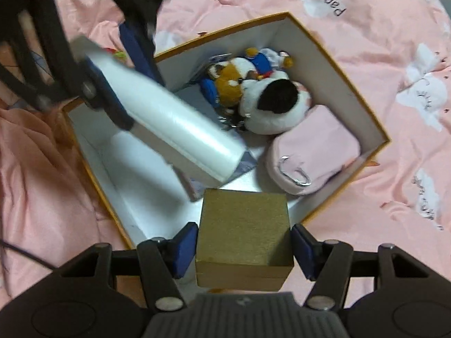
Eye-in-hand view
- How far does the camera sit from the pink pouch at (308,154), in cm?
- About 31.5 centimeters
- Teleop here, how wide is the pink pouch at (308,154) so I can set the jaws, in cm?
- About 7.9 centimeters
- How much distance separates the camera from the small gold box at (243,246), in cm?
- About 12.2 centimeters
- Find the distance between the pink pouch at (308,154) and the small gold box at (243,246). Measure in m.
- About 0.216 meters
